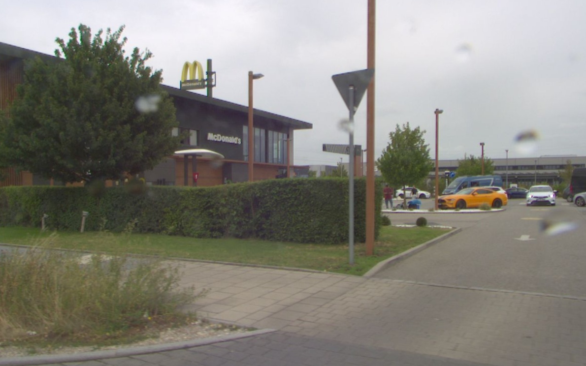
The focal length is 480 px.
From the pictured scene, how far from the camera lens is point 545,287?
22.4ft

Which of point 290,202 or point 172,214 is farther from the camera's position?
point 172,214

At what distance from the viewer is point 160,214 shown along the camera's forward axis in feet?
46.3

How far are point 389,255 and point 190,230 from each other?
20.1ft

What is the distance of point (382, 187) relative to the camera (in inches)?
475

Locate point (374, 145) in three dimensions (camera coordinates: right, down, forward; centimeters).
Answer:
(164, -72, 998)

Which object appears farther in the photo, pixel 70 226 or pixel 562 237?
pixel 70 226

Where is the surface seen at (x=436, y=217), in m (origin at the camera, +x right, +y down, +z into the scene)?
(6.80, 1.59, 23.50)

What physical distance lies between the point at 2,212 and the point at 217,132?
29.9 metres

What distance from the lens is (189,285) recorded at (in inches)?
278

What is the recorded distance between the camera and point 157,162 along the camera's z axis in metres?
15.6

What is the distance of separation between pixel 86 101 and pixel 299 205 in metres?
7.11

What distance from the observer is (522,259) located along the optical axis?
935 centimetres

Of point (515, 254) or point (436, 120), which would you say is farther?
point (436, 120)

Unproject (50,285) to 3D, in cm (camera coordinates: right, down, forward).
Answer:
(-293, 119, 566)

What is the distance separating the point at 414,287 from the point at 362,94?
3.33 m

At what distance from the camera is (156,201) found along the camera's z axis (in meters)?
14.2

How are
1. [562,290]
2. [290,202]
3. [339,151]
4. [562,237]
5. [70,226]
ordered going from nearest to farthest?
[562,290], [290,202], [562,237], [70,226], [339,151]

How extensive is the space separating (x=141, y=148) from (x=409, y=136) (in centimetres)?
1932

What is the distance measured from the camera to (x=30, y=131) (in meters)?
14.2

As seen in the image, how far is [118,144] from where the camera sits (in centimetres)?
1435

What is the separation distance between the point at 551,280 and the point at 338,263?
3252mm

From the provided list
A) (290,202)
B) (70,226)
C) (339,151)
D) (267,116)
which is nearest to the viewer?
(290,202)
